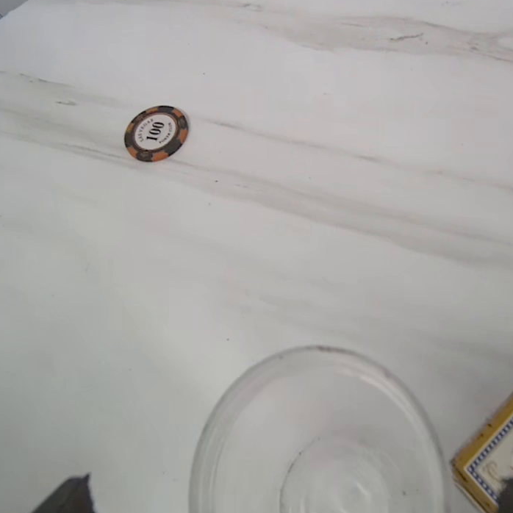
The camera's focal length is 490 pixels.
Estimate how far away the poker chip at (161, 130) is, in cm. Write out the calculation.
Real span ~ 4.0 cm
Endpoints: (128, 151), (184, 116)
Apparent span = sqrt((184 - 128)**2 + (151 - 116)**2) = 66 px
Depth = focal length * real span / apparent span = 490 * 4.0 / 66 = 29.7 cm
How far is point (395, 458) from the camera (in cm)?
20.1
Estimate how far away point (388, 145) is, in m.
0.278
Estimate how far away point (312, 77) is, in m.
0.313
